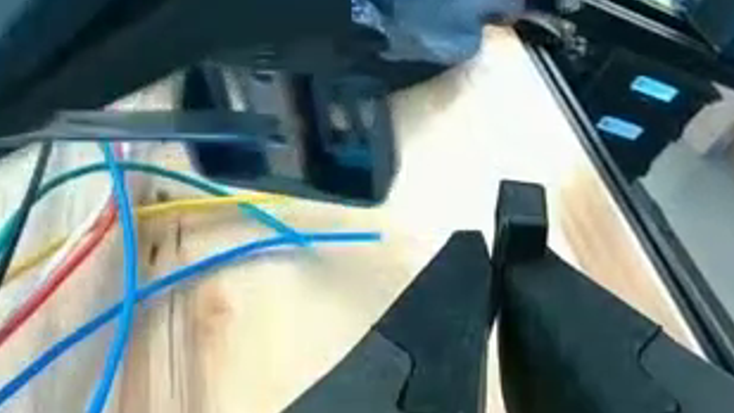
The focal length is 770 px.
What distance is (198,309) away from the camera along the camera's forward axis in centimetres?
22.1

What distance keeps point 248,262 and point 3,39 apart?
147 mm

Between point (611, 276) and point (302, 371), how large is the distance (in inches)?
6.60

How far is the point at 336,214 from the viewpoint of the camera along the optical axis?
0.909ft

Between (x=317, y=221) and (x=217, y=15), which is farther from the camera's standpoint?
(x=317, y=221)

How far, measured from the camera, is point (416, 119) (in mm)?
349

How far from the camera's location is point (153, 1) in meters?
0.123

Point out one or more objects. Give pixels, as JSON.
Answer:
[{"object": "zip tie", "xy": [516, 210]}]

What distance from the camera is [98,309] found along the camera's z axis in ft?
0.677

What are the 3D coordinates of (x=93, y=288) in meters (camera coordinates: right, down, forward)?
(-0.072, 0.021, 0.210)

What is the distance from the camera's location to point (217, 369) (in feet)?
0.691

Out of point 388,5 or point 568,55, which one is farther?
point 568,55

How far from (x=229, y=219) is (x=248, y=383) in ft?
0.194

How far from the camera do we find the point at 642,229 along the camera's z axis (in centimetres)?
37.7

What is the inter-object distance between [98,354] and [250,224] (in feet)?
0.230

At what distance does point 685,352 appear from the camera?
70mm

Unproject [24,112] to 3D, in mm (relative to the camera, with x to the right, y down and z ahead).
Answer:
(-47, -13, 108)

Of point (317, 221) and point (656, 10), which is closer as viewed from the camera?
point (317, 221)
